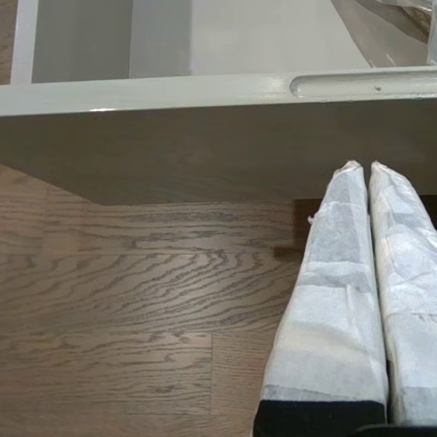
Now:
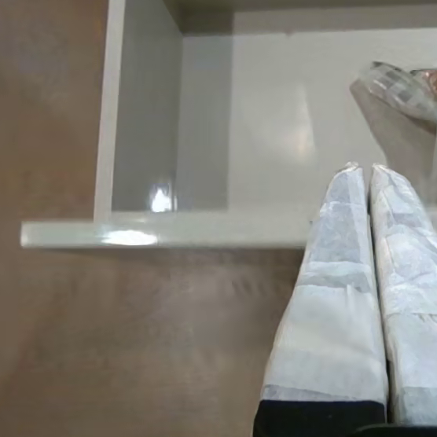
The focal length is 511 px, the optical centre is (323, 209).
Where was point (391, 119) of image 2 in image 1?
[377, 26]
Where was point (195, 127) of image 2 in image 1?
[149, 41]
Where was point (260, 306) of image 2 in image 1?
[237, 275]
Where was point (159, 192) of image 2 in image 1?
hidden
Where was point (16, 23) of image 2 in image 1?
out of view
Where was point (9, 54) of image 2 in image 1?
out of view
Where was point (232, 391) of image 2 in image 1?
[206, 370]
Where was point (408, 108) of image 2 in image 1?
out of view
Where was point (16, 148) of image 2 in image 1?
out of view
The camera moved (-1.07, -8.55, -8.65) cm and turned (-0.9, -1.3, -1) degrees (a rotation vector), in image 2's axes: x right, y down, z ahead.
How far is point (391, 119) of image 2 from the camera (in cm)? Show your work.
Same point in image 1: (377, 26)
Lens distortion: small
Without the rotation = (377, 26) rotated by (0.9, 1.3, 1) degrees = (392, 17)
Disparity in y = 17 − 119 = -102 px
Pixels from centre = 17 − 209 = -192 px
Depth = (focal length × move down − pixels from centre × move ahead) ÷ disparity = (511 × (-8.55) − (-192) × (-8.65)) ÷ (-102) = (-4369.05 − 1660.8) ÷ (-102) = -6029.85 ÷ (-102) = 59.1 cm
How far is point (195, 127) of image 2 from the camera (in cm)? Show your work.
Same point in image 1: (149, 41)
Lens distortion: small
Without the rotation = (149, 41) rotated by (0.9, 1.3, 1) degrees = (164, 30)
Disparity in y = 30 − 127 = -97 px
Pixels from centre = 30 − 209 = -179 px
Depth = (focal length × move down − pixels from centre × move ahead) ÷ disparity = (511 × (-8.55) − (-179) × (-8.65)) ÷ (-97) = (-4369.05 − 1548.35) ÷ (-97) = -5917.4 ÷ (-97) = 61.0 cm
